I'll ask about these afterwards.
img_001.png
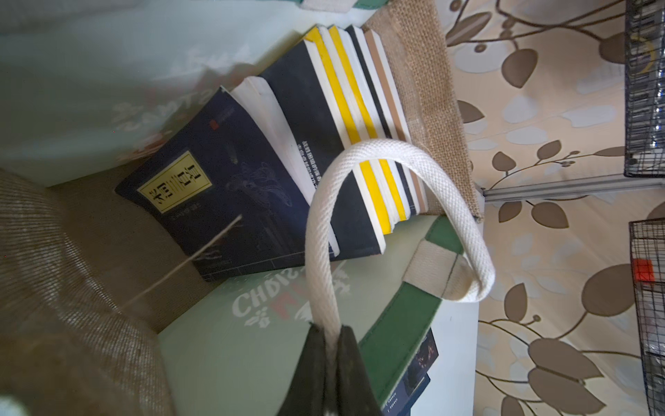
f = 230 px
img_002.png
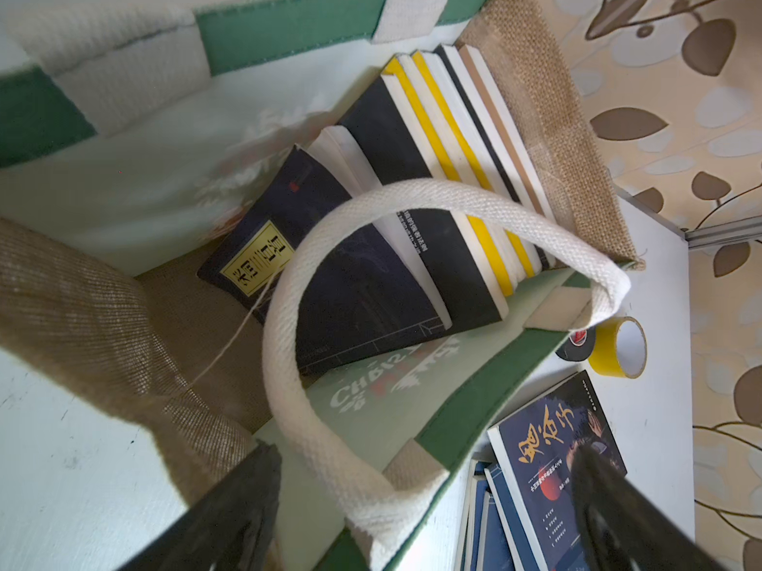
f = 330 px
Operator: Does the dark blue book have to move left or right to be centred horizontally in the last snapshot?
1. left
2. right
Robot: 1
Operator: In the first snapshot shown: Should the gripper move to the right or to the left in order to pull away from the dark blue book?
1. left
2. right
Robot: 2
